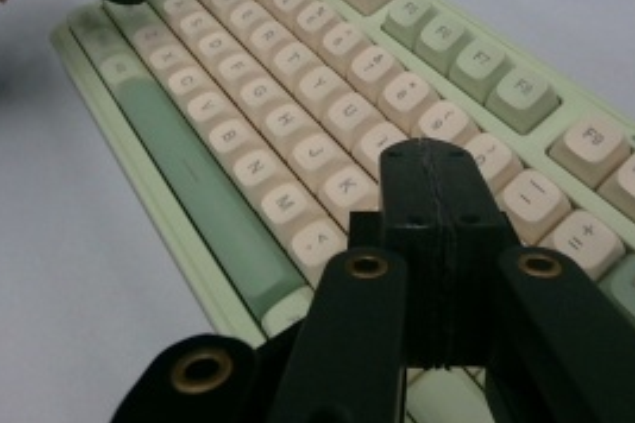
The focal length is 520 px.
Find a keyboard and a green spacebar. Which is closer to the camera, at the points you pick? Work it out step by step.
Keyboard: pixel (288, 60), depth ≈ 20.5 cm
Green spacebar: pixel (258, 267), depth ≈ 15.9 cm
Compare the depths: 15.9 < 20.5
Closer to the camera: green spacebar
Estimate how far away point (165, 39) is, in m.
0.226
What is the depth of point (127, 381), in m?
0.171
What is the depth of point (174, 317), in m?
0.182
